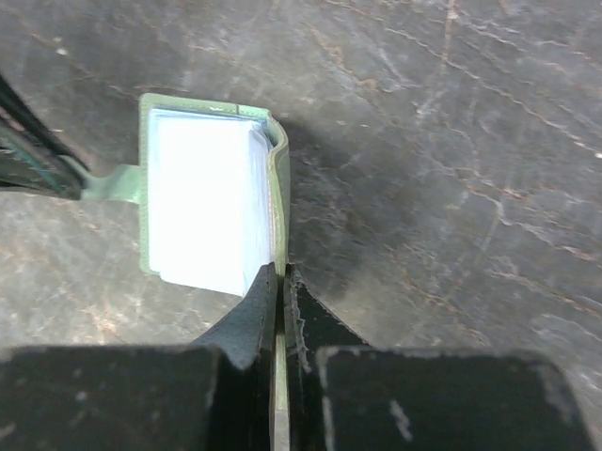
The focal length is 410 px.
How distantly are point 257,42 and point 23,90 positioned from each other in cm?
16.9

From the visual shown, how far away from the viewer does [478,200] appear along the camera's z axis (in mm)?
194

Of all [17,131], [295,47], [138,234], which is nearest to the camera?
[17,131]

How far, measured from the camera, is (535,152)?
18.5 cm

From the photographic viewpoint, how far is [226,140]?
20.1 centimetres

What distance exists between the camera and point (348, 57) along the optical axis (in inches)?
7.95

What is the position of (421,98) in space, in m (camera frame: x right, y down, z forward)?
(0.057, -0.061, 0.195)

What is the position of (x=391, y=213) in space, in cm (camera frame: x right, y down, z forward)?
(4.5, -0.6, 20.5)

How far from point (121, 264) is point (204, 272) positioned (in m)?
0.07

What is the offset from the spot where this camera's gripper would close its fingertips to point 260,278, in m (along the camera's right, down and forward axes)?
(-0.005, -0.001, -0.024)

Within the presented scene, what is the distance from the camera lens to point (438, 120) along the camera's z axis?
19.4cm

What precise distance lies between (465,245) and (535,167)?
1.82 inches

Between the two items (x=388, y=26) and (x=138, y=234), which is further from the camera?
(x=138, y=234)

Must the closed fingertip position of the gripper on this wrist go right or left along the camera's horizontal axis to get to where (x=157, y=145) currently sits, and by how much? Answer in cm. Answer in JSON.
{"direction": "left", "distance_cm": 6.9}

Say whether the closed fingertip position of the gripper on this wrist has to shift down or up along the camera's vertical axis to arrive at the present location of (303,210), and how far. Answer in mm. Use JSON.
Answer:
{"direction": "up", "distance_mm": 25}

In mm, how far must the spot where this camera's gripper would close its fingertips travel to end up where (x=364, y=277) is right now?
76

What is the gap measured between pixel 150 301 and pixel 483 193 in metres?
0.20

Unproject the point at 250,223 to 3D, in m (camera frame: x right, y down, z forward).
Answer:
(-0.026, -0.001, 0.210)

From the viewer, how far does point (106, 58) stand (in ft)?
0.79

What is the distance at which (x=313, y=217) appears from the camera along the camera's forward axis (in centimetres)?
21.7

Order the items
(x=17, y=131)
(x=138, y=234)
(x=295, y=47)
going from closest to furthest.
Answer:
1. (x=17, y=131)
2. (x=295, y=47)
3. (x=138, y=234)

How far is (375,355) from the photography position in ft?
0.11

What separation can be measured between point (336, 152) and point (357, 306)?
81 millimetres

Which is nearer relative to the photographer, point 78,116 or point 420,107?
point 420,107

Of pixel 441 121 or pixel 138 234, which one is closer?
pixel 441 121

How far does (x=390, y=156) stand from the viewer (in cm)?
20.2

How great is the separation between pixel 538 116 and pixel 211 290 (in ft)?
0.62
